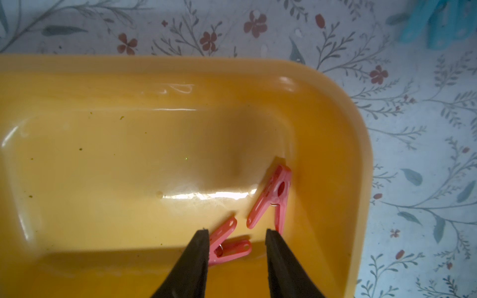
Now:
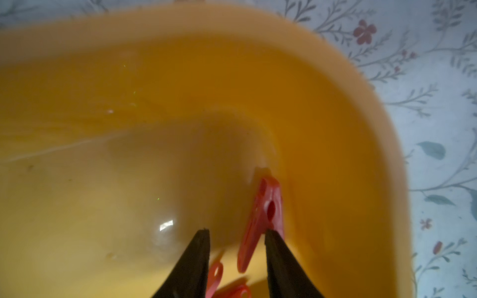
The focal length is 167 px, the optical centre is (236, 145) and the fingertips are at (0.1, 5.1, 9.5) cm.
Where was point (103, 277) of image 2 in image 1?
[151, 207]
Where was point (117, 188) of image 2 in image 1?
[175, 146]
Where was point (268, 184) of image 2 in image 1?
[283, 169]
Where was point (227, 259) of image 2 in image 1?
[241, 216]
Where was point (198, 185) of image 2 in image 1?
[231, 158]
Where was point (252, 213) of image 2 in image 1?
[266, 188]
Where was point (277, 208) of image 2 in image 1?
[285, 189]
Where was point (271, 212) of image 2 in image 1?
[281, 189]
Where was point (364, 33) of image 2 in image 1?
[378, 75]
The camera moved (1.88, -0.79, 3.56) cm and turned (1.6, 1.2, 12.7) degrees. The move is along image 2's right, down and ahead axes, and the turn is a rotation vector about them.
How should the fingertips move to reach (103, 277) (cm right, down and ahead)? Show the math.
Match in image 1: (151, 207)
Lens distortion: small
Without the rotation = (151, 207) rotated by (-1.6, -1.2, -12.7) degrees = (162, 231)
Parallax in x = 162 − 103 = 59 px
Pixels from centre = 162 − 236 = -74 px
Depth = (focal length × move right − pixels from centre × move ahead) ÷ parallax = (167 × 1.88 − (-74) × 3.56) ÷ 59 = (313.96 − (-263.44)) ÷ 59 = 577.4 ÷ 59 = 9.8 cm
Right of the camera ≈ -7.8 cm
Down from the camera ≈ 7.2 cm
From the fingertips = (right, down, depth) − fingertips = (-7.8, 7.2, 9.8) − (0.1, 5.1, 9.5) = (-7.9, 2.1, 0.3) cm
Between the fingers? no
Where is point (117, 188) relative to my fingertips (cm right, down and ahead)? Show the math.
Match in image 1: (175, 146)
Lens distortion: small
Without the rotation = (175, 146) rotated by (-1.6, -1.2, -12.7) degrees = (173, 165)
Parallax in x = 173 − 117 = 56 px
Pixels from centre = 173 − 236 = -63 px
Depth = (focal length × move right − pixels from centre × move ahead) ÷ parallax = (167 × 1.88 − (-63) × 3.56) ÷ 56 = (313.96 − (-224.28)) ÷ 56 = 538.24 ÷ 56 = 9.6 cm
Right of the camera ≈ -6.9 cm
Down from the camera ≈ 2.3 cm
From the fingertips = (right, down, depth) − fingertips = (-6.9, 2.3, 9.6) − (0.1, 5.1, 9.5) = (-7.0, -2.8, 0.1) cm
Between the fingers? no
